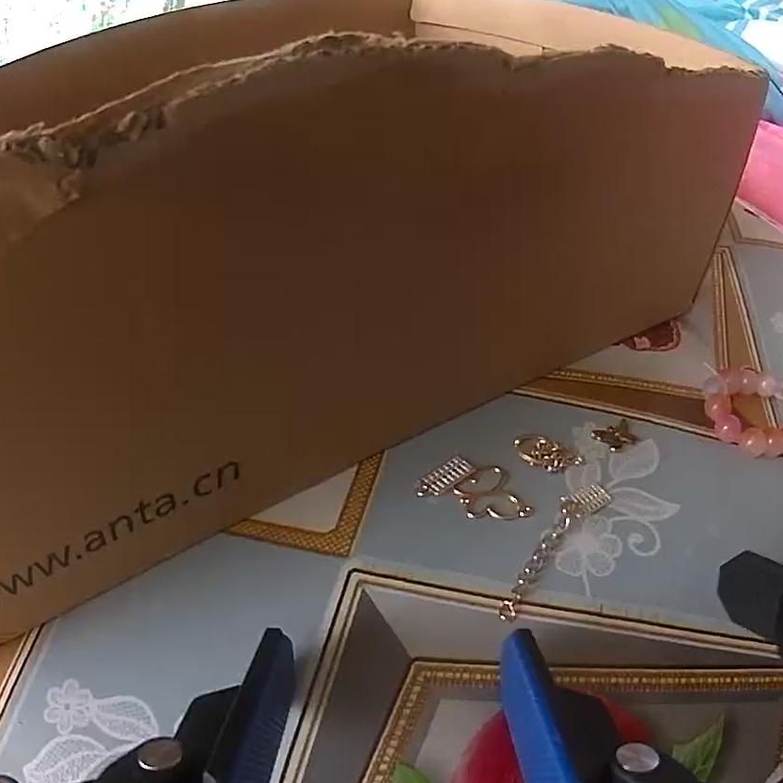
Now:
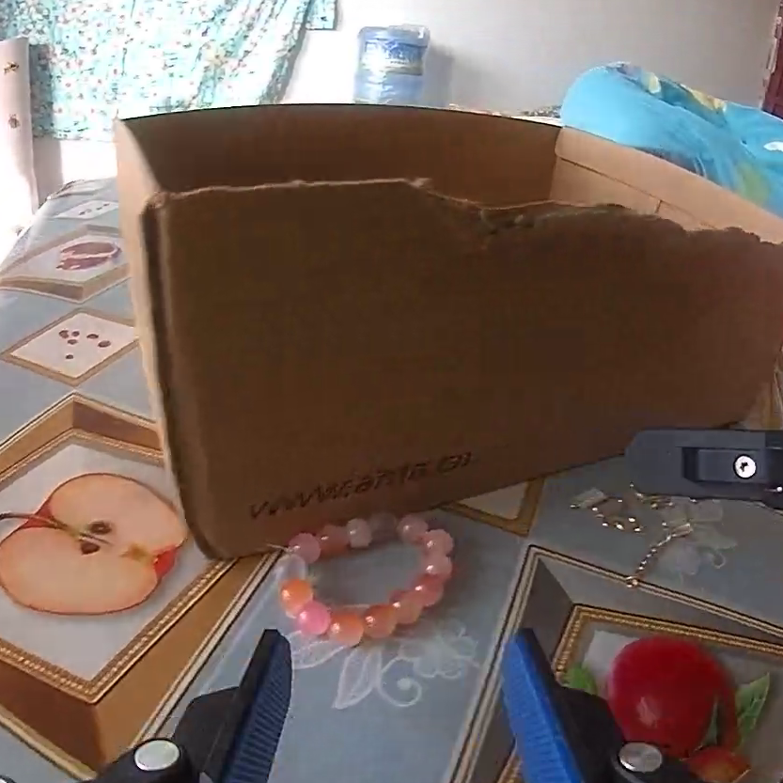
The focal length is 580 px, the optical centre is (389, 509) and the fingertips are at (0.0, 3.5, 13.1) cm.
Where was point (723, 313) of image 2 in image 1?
[629, 170]
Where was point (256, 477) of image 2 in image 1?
out of view
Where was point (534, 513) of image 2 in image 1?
[361, 516]
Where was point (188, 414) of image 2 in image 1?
out of view
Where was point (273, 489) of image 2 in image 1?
out of view
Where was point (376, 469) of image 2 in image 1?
[103, 519]
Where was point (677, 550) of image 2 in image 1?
[582, 537]
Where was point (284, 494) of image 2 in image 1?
out of view
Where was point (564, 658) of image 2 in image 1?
[389, 753]
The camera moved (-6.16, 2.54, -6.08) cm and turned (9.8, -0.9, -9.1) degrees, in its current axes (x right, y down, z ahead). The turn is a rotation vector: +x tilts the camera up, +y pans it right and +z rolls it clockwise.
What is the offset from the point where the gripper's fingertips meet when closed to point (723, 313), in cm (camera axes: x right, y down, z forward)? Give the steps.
Match in image 1: (629, 170)
Lens distortion: too large to triangulate
Estimated depth ≈ 20.3 cm
Right of the camera ≈ 13.9 cm
Down from the camera ≈ -8.2 cm
From the fingertips = (right, down, depth) − fingertips = (13.9, -8.2, 20.3) − (0.0, 3.5, 13.1) = (13.9, -11.7, 7.2) cm
Would closing now pinch that exact spot? no
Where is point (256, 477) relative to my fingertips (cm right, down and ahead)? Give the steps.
Match in image 1: out of view, so can't triangulate
Estimated depth ≈ 16.0 cm
Right of the camera = (x − centre x) × depth ÷ focal length = (256 − 389) × 16.0 ÷ 580 = -3.7 cm
Down from the camera = (y − centre y) × depth ÷ focal length = (477 − 509) × 16.0 ÷ 580 = -0.9 cm
From the fingertips = (right, down, depth) − fingertips = (-3.7, -0.9, 16.0) − (0.0, 3.5, 13.1) = (-3.7, -4.4, 2.9) cm
Would closing now pinch that exact spot? no
